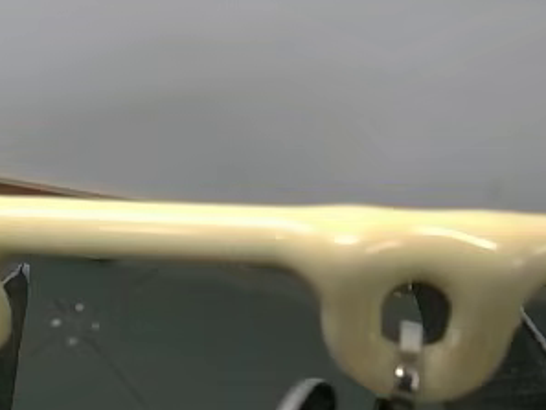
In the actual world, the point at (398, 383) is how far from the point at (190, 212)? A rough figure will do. 1 inch
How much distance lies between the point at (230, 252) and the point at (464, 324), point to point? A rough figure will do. 1 inch
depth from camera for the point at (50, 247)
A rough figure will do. 2 inches
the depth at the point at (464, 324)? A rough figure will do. 3 inches
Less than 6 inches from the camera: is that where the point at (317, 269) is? yes
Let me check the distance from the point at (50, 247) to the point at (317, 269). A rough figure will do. 1 inch
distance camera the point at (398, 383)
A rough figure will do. 3 inches
